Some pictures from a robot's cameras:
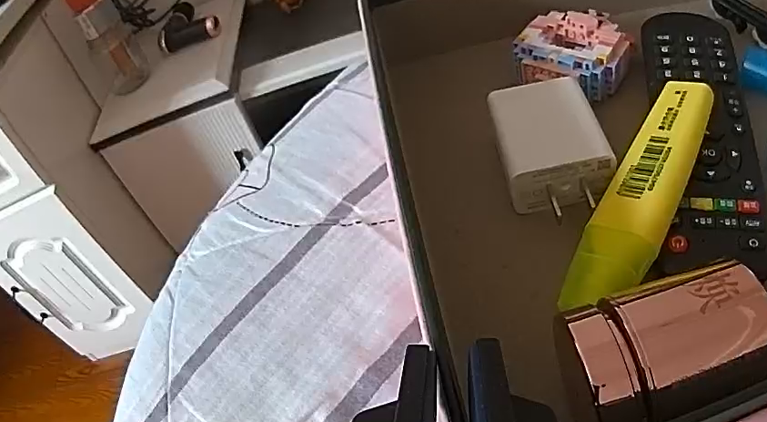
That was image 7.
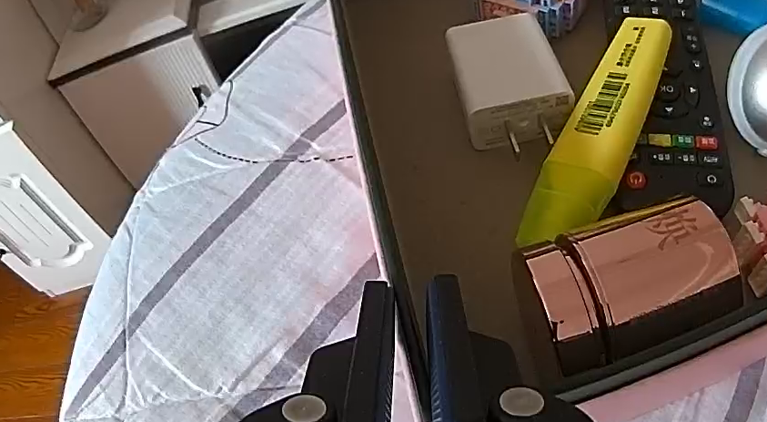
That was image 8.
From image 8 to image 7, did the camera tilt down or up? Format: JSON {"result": "up"}
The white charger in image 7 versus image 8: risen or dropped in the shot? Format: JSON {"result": "dropped"}
